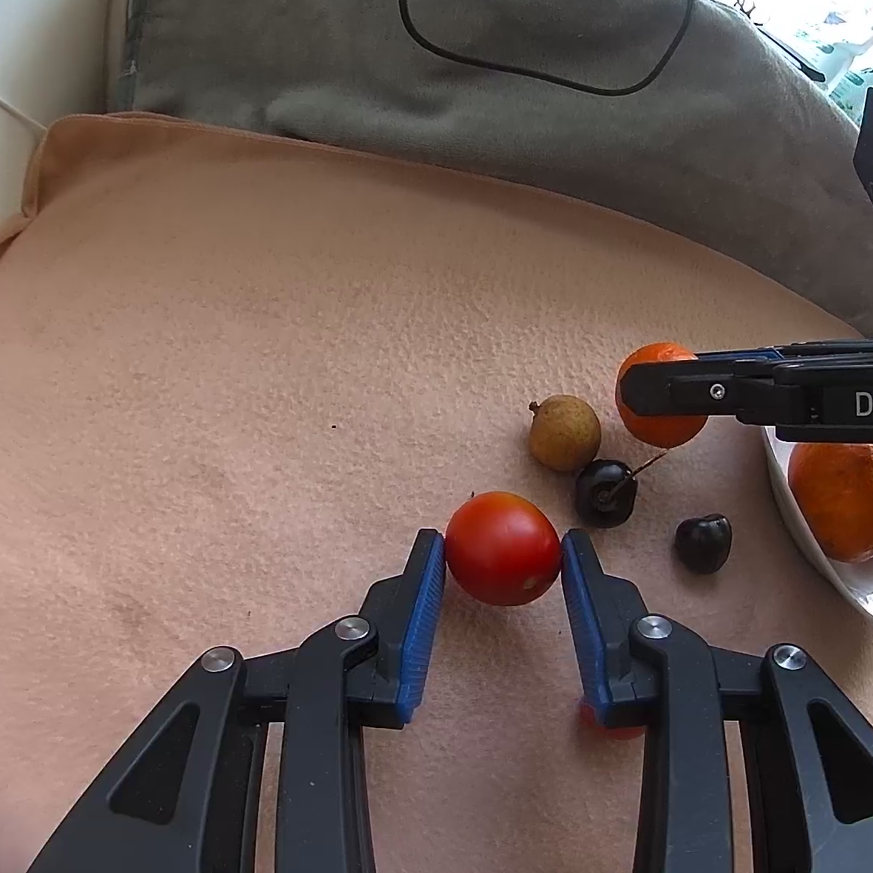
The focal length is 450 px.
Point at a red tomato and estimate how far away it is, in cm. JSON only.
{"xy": [502, 542], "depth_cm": 10.9}
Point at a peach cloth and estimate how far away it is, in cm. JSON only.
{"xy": [235, 363], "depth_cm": 14.2}
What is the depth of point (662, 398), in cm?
14.9
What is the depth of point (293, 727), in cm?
5.1
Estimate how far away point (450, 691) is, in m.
0.110
